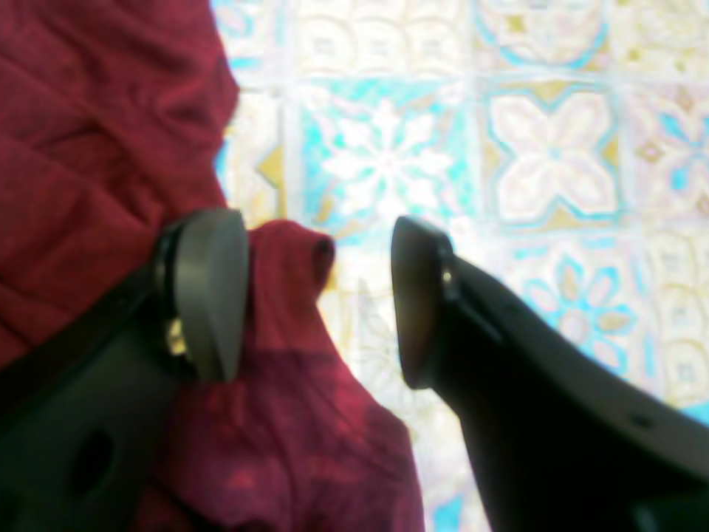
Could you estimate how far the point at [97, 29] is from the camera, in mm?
163mm
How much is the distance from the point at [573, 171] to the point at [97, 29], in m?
0.232m
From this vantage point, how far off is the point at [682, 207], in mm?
229mm
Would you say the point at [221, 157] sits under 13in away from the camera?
yes
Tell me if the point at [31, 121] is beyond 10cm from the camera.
yes
